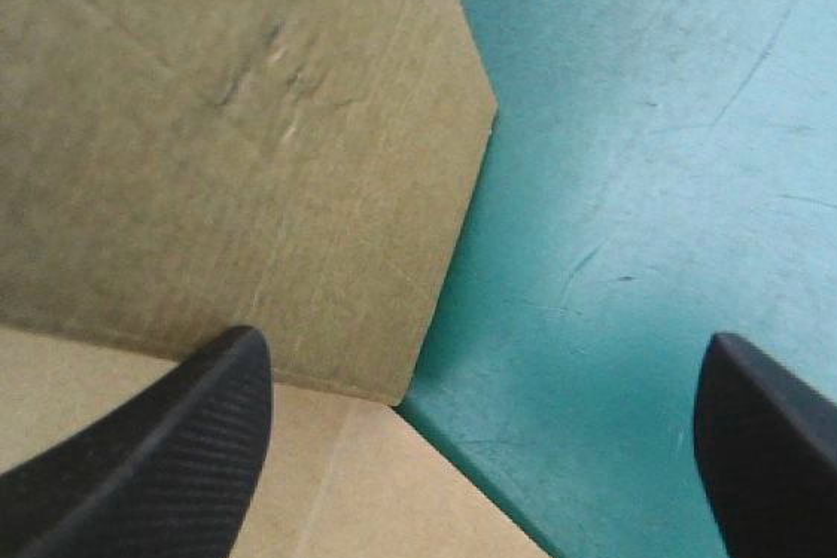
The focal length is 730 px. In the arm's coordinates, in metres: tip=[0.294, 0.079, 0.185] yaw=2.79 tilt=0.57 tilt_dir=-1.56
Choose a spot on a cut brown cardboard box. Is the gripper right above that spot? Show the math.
Cut brown cardboard box: at (246, 100)
Going straight down, the gripper lands at: (554, 349)
Gap right in the image ~ -0.032 m
Gap up in the image ~ 0.043 m
Image right, in the arm's axes = (cos(yaw), sin(yaw)) = (cos(2.79), sin(2.79)) = (-0.939, 0.344)
Image up, in the arm's axes = (-sin(yaw), cos(yaw)) = (-0.344, -0.939)
Move = gap right * image right + gap up * image up = -0.032 * (-0.939, 0.344) + 0.043 * (-0.344, -0.939) = (0.015, -0.051) m
New position = tip + move = (0.294, 0.079) + (0.015, -0.051) = (0.309, 0.028) m
Distance to move = sqrt(0.015**2 + (-0.051)**2) = 0.053 m
Lined up (within 0.02 m)? 0.053 >= 0.02, so no
